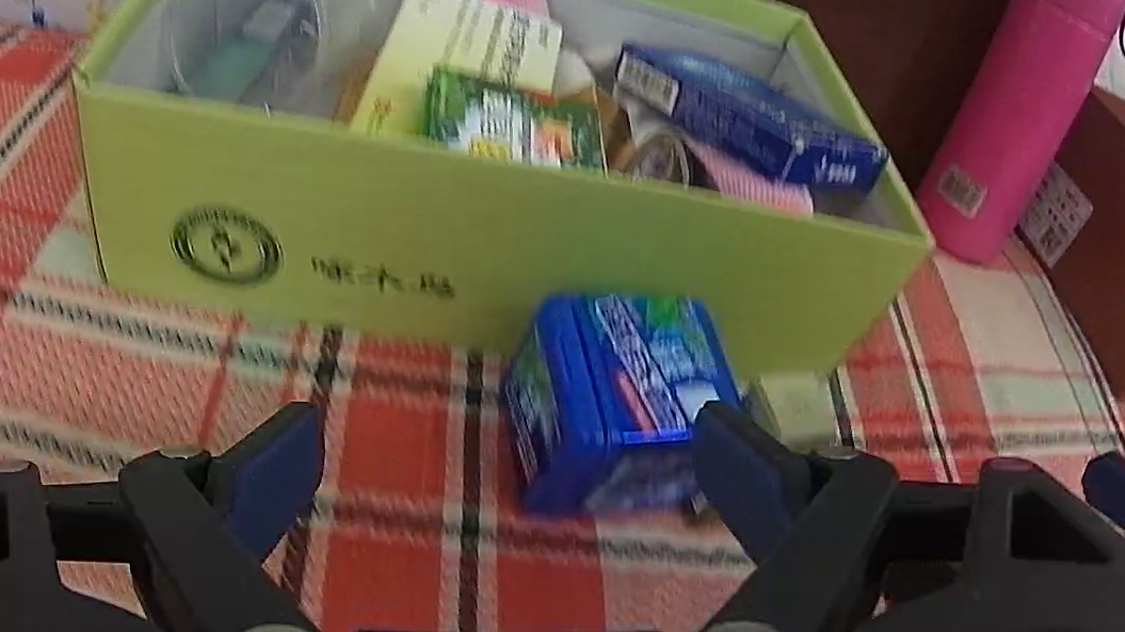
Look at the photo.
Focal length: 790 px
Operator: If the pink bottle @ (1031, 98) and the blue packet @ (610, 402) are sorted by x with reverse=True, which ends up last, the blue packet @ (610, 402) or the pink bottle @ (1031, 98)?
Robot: the blue packet
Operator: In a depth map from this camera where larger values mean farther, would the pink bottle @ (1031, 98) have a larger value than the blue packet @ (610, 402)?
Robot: yes
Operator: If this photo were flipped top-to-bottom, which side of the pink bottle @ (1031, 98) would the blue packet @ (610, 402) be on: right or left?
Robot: left
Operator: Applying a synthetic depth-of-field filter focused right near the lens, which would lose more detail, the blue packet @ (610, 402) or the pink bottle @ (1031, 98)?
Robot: the pink bottle
